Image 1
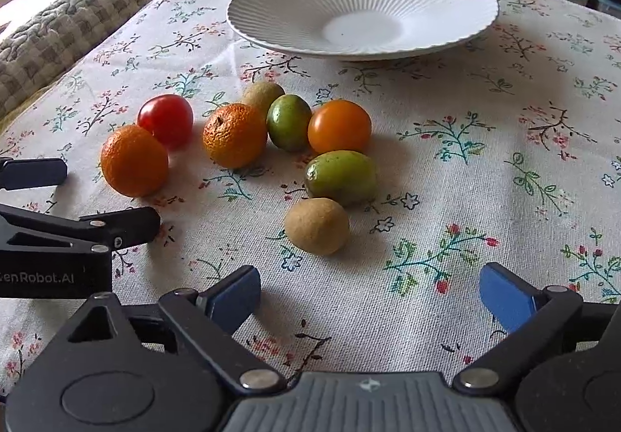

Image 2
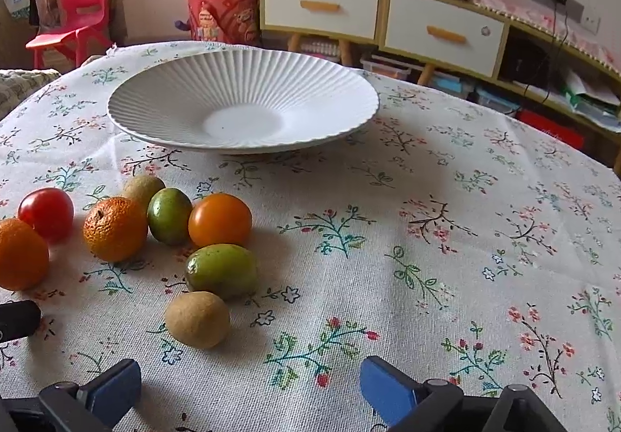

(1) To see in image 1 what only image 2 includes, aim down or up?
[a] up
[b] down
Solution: [a] up
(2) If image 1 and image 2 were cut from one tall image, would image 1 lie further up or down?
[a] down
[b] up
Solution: [a] down
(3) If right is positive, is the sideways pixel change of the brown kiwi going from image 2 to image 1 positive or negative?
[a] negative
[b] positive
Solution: [b] positive
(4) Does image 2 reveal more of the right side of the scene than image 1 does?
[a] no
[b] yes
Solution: [b] yes
